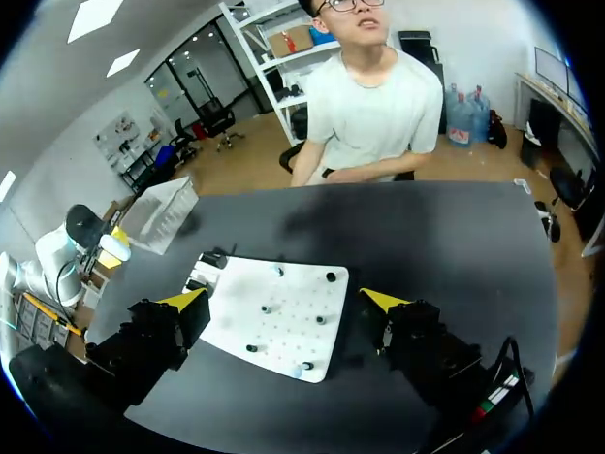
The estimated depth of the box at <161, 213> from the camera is 45 centimeters.
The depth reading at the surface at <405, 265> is 25 centimeters.
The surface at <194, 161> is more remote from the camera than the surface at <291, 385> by 308 centimeters.
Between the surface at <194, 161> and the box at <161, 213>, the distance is 347 centimeters.
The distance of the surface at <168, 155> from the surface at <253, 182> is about 246 centimeters.
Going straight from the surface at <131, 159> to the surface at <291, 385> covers 439 centimeters.
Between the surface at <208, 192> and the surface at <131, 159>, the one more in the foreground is the surface at <208, 192>.
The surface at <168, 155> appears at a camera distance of 311 centimeters.
